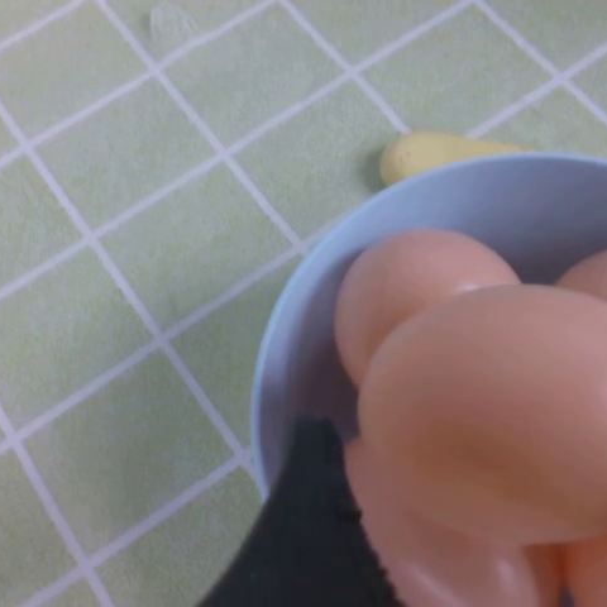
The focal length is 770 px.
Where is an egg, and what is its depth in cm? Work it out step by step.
Pixel: (416, 268)
Endpoints: (336, 334), (478, 242)
Span in the image = √((478 − 336)² + (334 − 242)²) = 169 px
Real span ≈ 3.7 cm
Depth = focal length × real span ÷ span in the image = 770 × 3.7 ÷ 169 = 16.9 cm
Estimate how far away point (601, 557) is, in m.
0.140
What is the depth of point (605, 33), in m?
0.257
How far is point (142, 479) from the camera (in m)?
0.214
